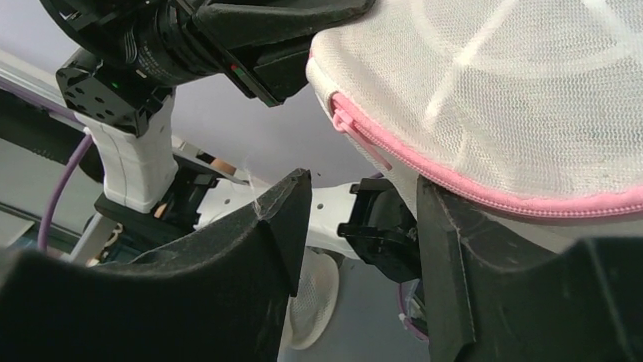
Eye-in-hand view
TCP to the bag at (567,71) along tool axis: 0.5 inches.
the pink zipper at (360,134) camera range: 5.3 inches.
the bag at (567,71) lateral offset from jaws: Right: 2.5 inches.
